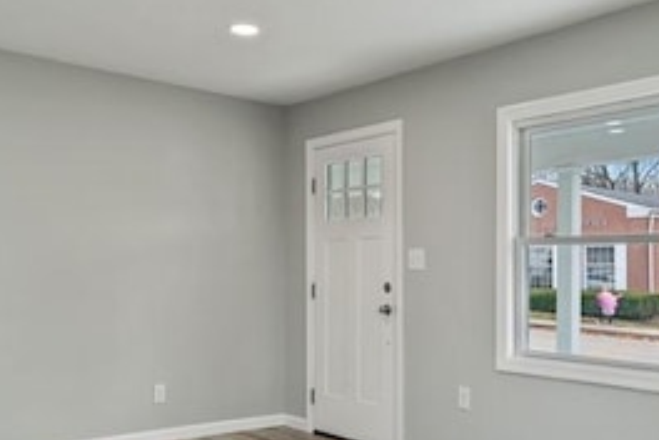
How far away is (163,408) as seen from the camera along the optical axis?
4.76 metres

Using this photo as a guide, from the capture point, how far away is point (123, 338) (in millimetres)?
4625

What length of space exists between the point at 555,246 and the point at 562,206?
0.72 feet

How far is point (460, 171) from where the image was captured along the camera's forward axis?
167 inches

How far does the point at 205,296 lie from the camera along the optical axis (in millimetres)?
5059

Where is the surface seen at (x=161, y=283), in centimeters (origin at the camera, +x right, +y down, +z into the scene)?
(-116, 45, 484)

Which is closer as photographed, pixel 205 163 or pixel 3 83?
pixel 3 83

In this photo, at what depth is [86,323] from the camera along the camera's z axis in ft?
14.7

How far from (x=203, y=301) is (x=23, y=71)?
74.0 inches

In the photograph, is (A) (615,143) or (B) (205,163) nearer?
(A) (615,143)

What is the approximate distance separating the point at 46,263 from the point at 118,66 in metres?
1.32

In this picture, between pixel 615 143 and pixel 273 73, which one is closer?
pixel 615 143

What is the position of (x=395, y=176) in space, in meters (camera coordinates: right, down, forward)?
(0.43, -0.27, 4.64)

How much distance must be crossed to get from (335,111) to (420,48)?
1.14 meters

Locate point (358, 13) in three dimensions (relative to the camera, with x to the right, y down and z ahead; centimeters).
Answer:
(14, -100, 359)

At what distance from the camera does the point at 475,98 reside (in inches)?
165

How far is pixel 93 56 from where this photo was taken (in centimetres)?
435

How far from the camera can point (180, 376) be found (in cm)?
488

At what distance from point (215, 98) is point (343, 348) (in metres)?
2.03

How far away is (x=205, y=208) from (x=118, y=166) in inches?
27.7

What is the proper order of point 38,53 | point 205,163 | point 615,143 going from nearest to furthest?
point 615,143, point 38,53, point 205,163

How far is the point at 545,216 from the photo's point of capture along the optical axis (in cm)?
390

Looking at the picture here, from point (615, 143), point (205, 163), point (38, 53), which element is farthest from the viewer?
point (205, 163)
